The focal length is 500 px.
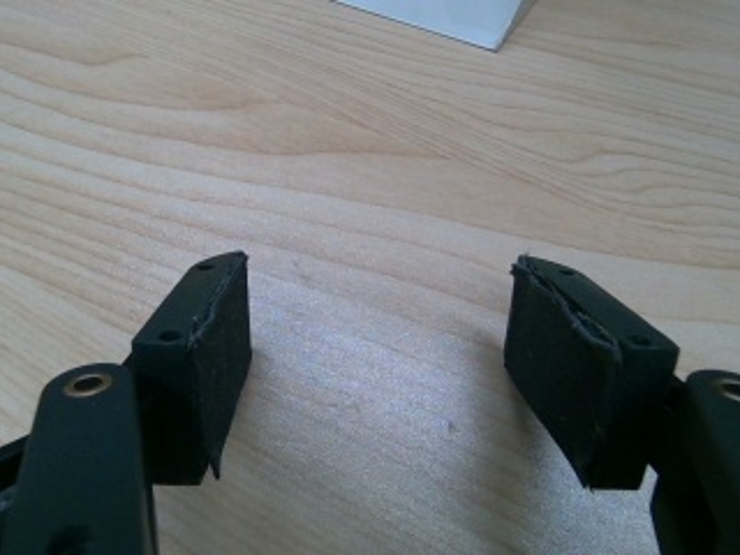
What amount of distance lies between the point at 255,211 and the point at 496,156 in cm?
7.0

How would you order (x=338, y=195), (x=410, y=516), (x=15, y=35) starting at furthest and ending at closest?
(x=15, y=35) → (x=338, y=195) → (x=410, y=516)

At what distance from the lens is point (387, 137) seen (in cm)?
14.8

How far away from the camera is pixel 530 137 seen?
0.151 m

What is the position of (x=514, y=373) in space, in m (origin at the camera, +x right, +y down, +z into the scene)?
(0.029, 0.020, 0.105)

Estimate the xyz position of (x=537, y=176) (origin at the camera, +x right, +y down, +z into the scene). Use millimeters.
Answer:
(46, -28, 142)

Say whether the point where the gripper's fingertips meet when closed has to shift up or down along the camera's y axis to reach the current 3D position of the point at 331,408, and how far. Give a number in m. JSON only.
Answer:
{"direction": "down", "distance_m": 0.020}

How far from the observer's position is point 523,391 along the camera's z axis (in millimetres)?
100

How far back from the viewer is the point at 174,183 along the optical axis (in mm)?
132

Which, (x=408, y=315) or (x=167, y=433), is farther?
(x=408, y=315)

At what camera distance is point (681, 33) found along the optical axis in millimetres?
189

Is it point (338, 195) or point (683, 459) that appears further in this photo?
point (338, 195)

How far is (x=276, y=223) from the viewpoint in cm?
12.6

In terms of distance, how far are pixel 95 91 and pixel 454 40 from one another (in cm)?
12.2

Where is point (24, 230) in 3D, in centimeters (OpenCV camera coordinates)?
(-8.7, -1.2, 12.0)

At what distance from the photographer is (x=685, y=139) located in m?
0.155

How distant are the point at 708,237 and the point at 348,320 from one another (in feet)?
0.313

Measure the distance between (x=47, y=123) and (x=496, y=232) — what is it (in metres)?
0.133

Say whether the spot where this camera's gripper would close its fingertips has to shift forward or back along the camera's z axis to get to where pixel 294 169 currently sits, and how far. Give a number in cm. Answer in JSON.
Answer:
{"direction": "forward", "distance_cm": 2.5}

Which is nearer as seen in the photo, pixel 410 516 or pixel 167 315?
pixel 167 315

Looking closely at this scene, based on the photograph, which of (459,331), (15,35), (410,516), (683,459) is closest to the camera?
(683,459)

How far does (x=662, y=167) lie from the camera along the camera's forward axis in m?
0.147

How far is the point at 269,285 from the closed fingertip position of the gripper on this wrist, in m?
0.026

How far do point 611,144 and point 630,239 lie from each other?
3.6cm

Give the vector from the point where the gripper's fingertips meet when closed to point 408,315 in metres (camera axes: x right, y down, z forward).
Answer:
(0.007, 0.002, 0.001)

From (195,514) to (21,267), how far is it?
0.073m

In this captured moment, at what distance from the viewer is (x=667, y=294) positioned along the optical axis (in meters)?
0.122
